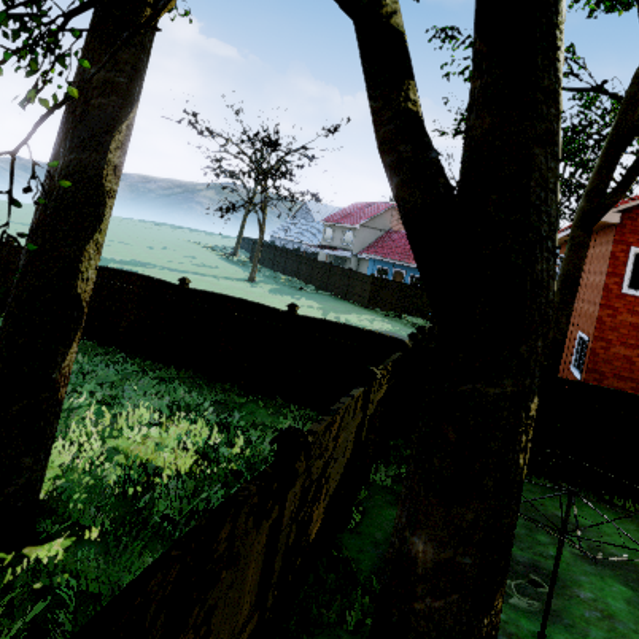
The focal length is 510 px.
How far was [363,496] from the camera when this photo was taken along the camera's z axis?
955 centimetres

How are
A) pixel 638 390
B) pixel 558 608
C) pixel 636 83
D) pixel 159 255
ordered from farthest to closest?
pixel 159 255, pixel 638 390, pixel 636 83, pixel 558 608

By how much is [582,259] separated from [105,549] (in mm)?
12367

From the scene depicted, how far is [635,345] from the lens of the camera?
1528 cm

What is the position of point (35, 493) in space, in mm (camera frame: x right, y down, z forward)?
(-3576, 2129, 6855)

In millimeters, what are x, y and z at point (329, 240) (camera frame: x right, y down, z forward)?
(1291, -9632, 59198)

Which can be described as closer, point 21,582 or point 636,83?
point 21,582

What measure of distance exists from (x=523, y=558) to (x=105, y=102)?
29.6 ft

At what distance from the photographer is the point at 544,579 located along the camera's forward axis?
26.7 feet

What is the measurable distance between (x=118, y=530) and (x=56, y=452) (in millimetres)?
2271

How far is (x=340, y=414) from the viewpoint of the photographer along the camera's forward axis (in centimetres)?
668

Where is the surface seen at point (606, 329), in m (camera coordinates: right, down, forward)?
(8.75, 0.21, 15.47)

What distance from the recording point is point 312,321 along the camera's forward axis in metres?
13.2

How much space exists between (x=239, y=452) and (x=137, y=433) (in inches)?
81.8

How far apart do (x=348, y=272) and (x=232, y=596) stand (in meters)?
35.4

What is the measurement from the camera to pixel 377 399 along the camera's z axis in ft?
29.4

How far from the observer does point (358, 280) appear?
1495 inches

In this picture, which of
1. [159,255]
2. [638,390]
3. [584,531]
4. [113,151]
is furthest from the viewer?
[159,255]

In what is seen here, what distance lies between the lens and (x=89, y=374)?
42.2ft

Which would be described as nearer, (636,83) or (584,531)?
(584,531)

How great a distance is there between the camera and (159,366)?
14506 mm

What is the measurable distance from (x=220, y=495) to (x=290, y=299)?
25319 mm

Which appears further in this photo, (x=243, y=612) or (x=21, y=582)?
(x=21, y=582)
